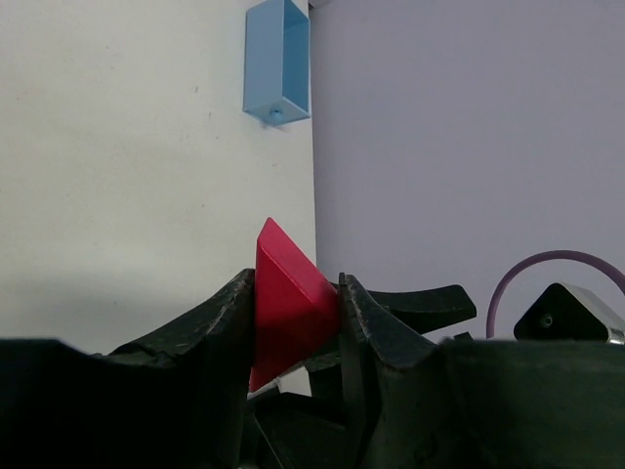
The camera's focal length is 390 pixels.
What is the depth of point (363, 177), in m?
0.73
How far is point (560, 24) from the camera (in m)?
0.57
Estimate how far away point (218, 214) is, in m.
0.52
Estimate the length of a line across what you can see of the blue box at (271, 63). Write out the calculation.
Actual size ~ 10.0 cm
Edge pixels: (245, 63), (309, 63)
Size in pixels = 309 - 245 = 64 px
